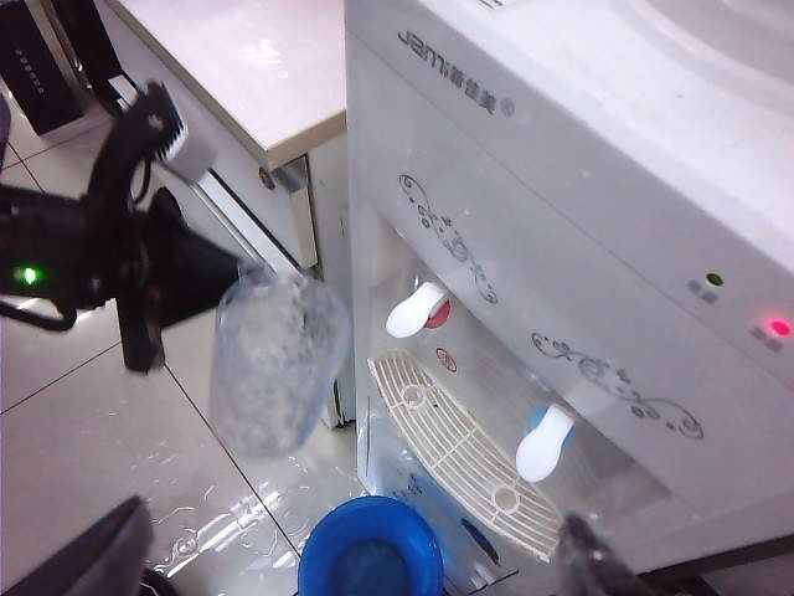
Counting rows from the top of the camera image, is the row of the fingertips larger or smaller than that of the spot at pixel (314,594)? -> Smaller
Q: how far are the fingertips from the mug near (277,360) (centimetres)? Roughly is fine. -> Approximately 22 cm
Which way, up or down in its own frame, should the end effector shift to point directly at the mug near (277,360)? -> Down
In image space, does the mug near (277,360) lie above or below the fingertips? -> Above
